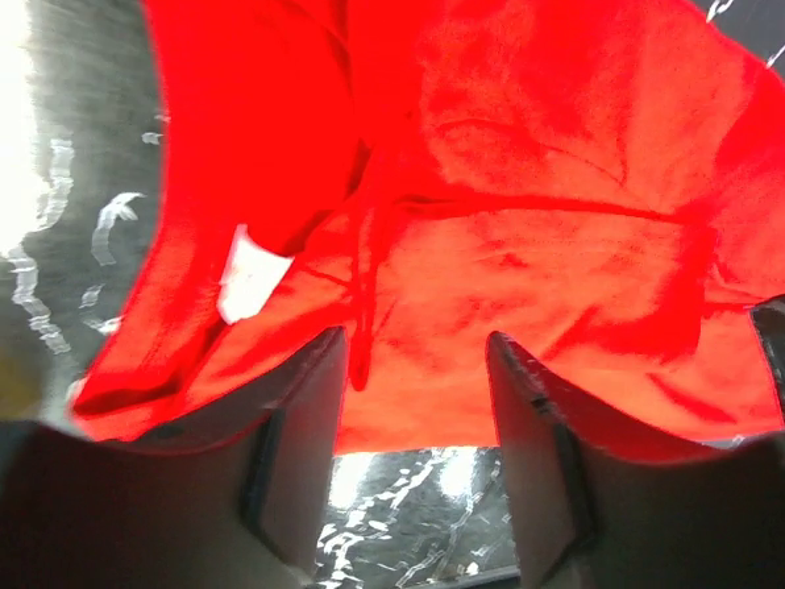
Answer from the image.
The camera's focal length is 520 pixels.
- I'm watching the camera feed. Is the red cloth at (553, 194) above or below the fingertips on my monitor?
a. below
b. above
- b
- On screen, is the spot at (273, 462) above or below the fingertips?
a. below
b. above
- a
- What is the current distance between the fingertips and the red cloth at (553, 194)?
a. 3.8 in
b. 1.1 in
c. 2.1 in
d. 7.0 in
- a
